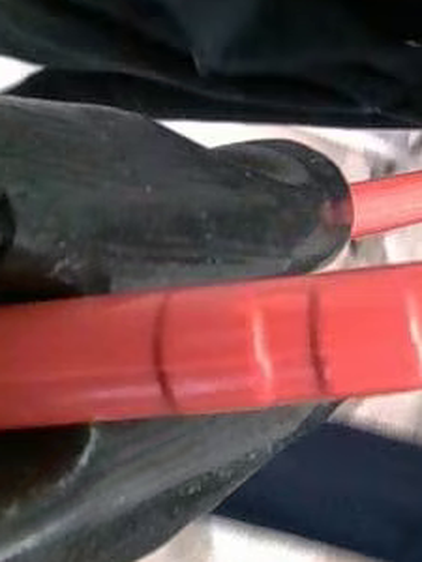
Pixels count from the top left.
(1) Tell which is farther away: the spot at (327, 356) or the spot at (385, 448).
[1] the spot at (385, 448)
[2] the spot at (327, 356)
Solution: [1]
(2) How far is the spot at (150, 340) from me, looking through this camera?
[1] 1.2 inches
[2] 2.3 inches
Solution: [2]
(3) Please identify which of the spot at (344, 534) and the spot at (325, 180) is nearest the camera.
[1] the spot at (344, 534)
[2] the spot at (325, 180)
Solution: [2]
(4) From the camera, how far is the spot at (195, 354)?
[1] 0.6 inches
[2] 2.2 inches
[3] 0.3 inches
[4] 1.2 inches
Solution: [2]
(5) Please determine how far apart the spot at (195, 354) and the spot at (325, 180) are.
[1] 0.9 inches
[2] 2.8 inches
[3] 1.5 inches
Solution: [3]
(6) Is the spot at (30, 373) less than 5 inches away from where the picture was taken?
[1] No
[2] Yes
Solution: [2]
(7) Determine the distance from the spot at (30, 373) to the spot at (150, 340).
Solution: 0.4 inches
